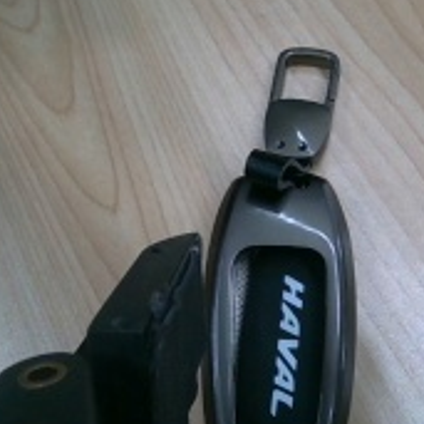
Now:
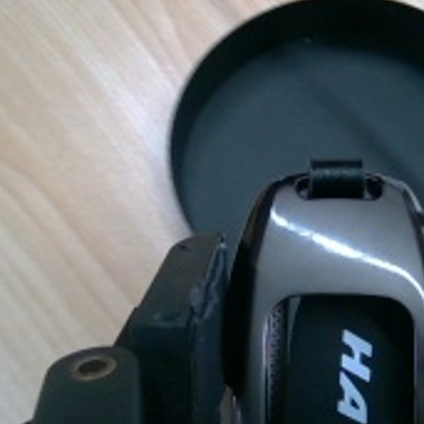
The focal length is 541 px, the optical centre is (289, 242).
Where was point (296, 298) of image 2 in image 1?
moved
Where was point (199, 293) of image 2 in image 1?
on the gripper
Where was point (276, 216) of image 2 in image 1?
moved
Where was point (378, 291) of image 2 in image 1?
moved
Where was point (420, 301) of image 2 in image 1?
moved
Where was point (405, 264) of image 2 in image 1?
moved
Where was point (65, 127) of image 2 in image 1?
out of view
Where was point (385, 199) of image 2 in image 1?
on the gripper
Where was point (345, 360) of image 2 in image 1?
moved
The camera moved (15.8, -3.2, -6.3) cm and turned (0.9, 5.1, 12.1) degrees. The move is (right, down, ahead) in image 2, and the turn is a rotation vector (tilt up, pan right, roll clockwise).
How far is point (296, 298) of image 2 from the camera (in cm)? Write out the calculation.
In image 1: it moved, so can't triangulate
Estimated depth ≈ 8.8 cm
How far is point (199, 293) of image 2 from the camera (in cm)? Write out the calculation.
In image 1: it moves with the camera, so can't triangulate
Estimated depth ≈ 8.0 cm
